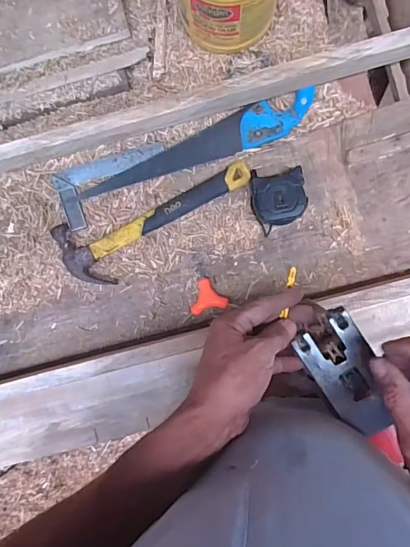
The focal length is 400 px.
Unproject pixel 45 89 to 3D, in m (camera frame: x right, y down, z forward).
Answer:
(-0.258, -0.299, 0.655)

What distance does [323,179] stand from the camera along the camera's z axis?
66.3 centimetres

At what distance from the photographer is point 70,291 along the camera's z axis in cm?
67.0

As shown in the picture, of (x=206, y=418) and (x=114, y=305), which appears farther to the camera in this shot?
(x=114, y=305)

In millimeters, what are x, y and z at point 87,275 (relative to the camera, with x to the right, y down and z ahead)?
(-193, 4, 661)

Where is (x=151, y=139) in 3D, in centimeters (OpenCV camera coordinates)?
(-9.1, -22.7, 68.4)

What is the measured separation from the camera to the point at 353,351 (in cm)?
41.8

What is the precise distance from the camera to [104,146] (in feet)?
2.214

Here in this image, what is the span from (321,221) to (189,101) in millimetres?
284

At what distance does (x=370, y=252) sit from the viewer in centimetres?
65.5

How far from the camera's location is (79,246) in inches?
26.08

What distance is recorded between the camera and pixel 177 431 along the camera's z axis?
0.331 metres

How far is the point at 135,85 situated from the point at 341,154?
36.3 centimetres

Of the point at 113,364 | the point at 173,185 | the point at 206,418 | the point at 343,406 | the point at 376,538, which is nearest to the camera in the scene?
the point at 376,538

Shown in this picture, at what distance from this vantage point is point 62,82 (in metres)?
0.653

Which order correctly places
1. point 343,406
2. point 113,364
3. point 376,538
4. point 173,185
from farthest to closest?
point 173,185
point 113,364
point 343,406
point 376,538

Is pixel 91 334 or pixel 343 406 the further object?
pixel 91 334

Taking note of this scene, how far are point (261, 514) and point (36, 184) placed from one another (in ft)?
1.956

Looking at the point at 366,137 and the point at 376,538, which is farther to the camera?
the point at 366,137

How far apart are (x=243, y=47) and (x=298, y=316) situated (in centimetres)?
48.3

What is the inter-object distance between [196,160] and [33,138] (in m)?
0.258

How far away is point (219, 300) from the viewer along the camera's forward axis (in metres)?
0.649

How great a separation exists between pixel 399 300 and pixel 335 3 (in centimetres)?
75.1
